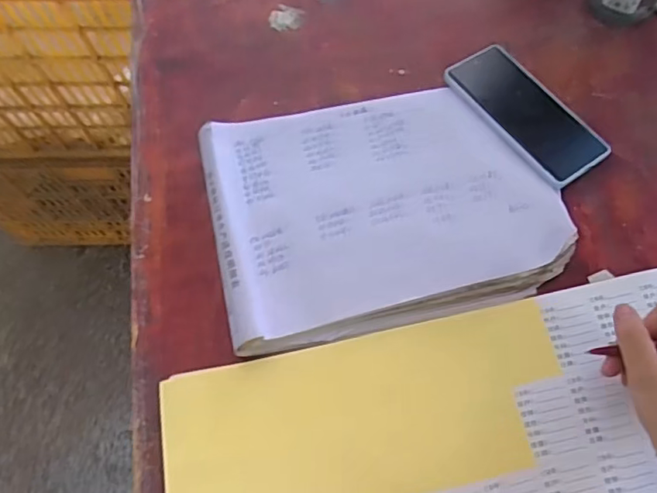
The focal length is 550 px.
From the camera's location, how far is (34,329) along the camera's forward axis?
4.336ft

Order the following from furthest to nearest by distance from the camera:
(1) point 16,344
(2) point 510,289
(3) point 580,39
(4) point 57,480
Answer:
(1) point 16,344 > (4) point 57,480 > (3) point 580,39 > (2) point 510,289

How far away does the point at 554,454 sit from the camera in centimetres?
40.8

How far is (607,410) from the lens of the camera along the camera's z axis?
1.355ft

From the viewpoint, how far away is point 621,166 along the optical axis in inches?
20.10

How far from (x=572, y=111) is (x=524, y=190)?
0.364 feet

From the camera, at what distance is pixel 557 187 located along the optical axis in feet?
1.58

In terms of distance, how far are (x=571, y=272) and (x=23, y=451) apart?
120.8cm

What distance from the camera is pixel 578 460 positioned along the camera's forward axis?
0.40m

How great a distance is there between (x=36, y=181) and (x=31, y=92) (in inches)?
11.55

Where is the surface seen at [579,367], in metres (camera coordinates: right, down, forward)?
(0.202, 0.097, 0.429)

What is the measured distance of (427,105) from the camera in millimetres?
530

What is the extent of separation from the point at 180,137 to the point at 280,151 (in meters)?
0.10

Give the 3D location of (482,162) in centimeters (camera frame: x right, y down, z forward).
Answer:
(14.2, -7.7, 49.7)

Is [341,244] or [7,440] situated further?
[7,440]

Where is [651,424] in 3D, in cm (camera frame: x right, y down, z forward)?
(21.8, 12.0, 35.6)

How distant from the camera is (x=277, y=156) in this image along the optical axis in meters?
0.51

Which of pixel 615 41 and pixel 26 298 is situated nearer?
pixel 615 41

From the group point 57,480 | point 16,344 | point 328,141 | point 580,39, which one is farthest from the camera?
point 16,344

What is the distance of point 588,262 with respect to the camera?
470 mm

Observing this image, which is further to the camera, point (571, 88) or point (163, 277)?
point (571, 88)

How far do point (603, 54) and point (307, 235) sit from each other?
0.38 m

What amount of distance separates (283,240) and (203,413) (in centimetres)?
15.2
